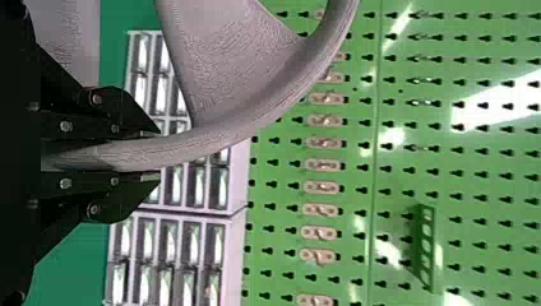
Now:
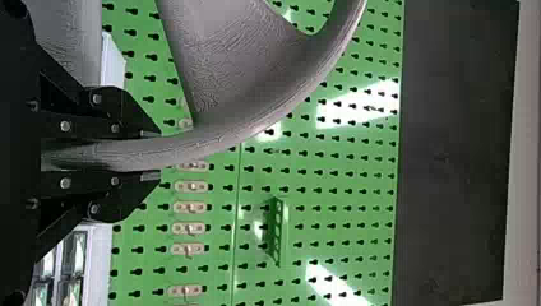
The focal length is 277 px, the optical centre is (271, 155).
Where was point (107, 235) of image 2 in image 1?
[240, 232]
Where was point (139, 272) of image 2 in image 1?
[269, 273]
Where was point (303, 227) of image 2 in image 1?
[461, 245]
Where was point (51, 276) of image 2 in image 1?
[196, 264]
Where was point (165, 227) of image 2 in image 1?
[294, 230]
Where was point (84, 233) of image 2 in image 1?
[222, 227]
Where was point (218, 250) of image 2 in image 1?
[351, 261]
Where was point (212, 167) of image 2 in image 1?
[343, 167]
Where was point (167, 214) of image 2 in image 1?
[296, 216]
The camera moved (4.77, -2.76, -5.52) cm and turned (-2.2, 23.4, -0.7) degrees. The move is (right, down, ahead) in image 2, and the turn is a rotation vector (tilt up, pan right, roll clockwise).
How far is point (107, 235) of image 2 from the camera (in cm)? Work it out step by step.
Match in image 1: (240, 232)
Lens distortion: small
Corrected for the turn = (240, 232) rotated by (2.2, -23.4, 0.7) degrees = (112, 230)
Disparity in x = 112 - 107 = 5 px, too small to triangulate
Depth ≈ 56.0 cm
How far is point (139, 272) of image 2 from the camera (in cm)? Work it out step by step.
Match in image 1: (269, 273)
Lens distortion: small
Corrected for the turn = (269, 273) rotated by (2.2, -23.4, 0.7) degrees = (148, 270)
Disparity in x = 148 - 139 = 9 px, too small to triangulate
Depth ≈ 63.7 cm
